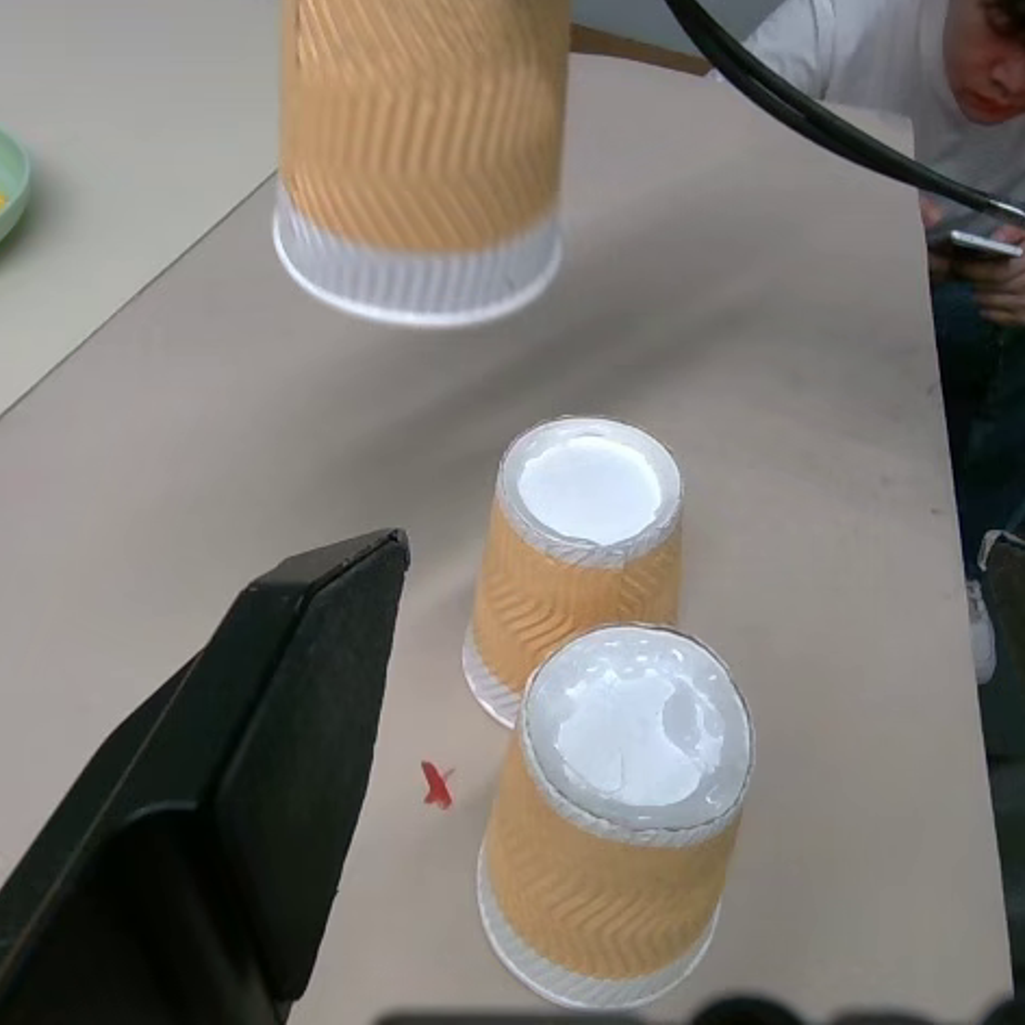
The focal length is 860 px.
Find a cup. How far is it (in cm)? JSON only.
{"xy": [609, 841], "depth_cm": 17.3}
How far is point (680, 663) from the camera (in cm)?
19.5
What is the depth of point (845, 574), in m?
0.333
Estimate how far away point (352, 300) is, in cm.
22.5
